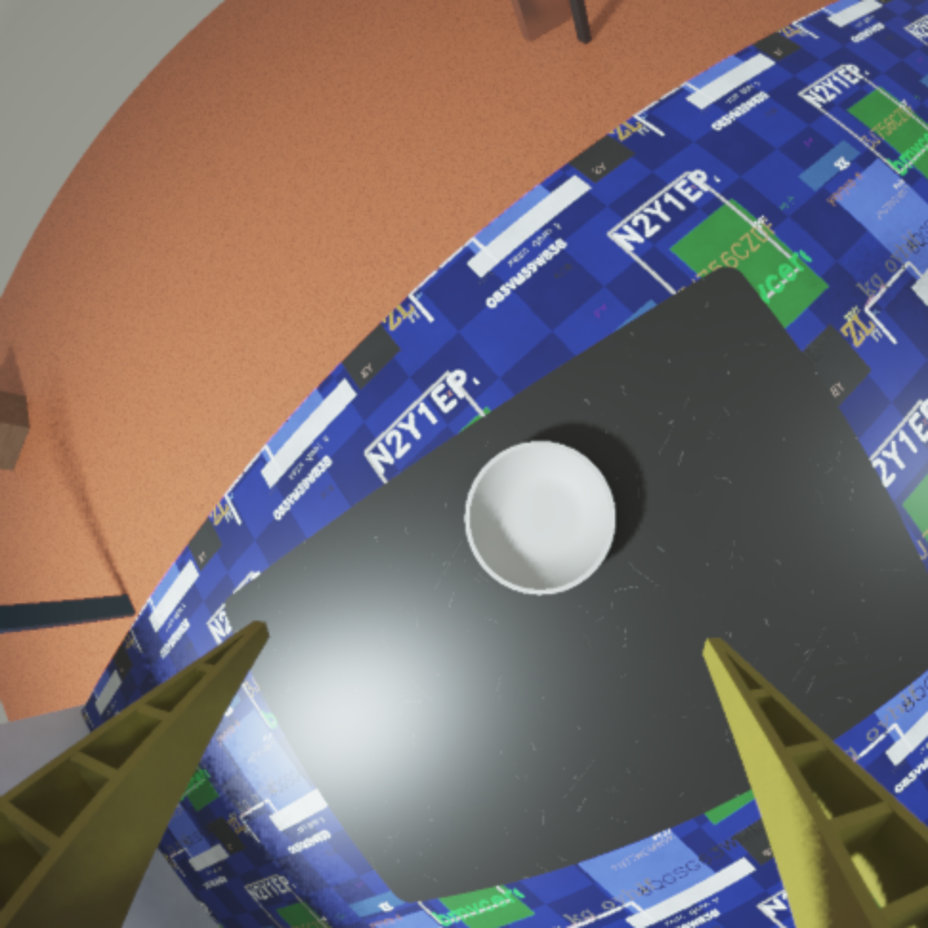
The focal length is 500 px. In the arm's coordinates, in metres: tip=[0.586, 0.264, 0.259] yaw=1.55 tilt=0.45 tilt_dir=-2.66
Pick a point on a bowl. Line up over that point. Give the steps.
Bowl: at (539, 518)
Spot straight below the gripper: (591, 554)
Offset right in the image ≈ -0.038 m
Offset up in the image ≈ 0.023 m
Image right, in the arm's axes = (cos(yaw), sin(yaw)) = (cos(1.55), sin(1.55)) = (0.021, 1.000)
Image up, in the arm's axes = (-sin(yaw), cos(yaw)) = (-1.000, 0.021)
Move = offset right × image right + offset up × image up = -0.038 × (0.021, 1.000) + 0.023 × (-1.000, 0.021) = (-0.024, -0.038) m
Goal = tip + move = (0.586, 0.264) + (-0.024, -0.038) = (0.562, 0.226) m
Distance to move = √((-0.024)² + (-0.038)²) = 0.045 m
Lined up to begin with (within 0.02 m)? 0.045 ≥ 0.02, so no
